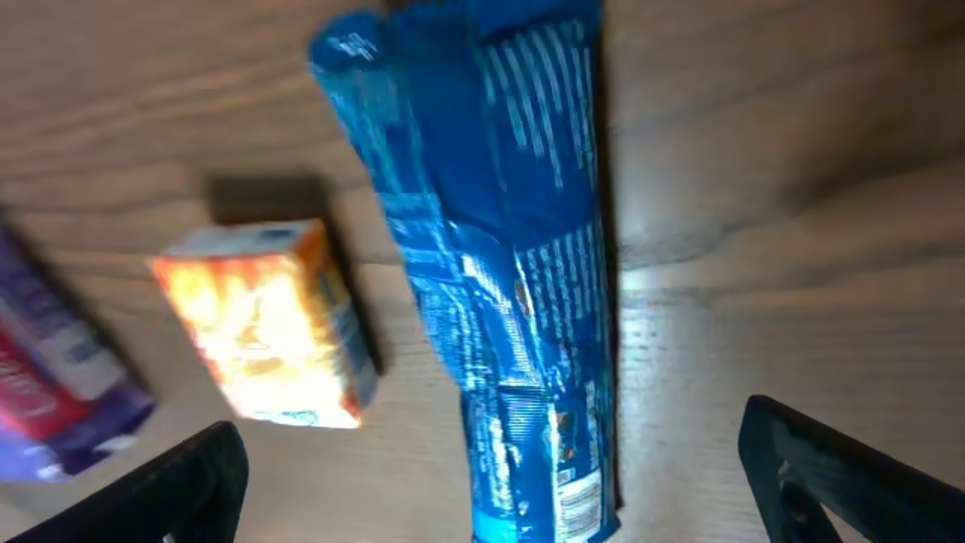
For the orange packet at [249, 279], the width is 5.6 cm.
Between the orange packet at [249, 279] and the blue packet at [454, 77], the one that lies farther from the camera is the orange packet.
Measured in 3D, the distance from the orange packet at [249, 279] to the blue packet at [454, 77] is 9.2 cm.
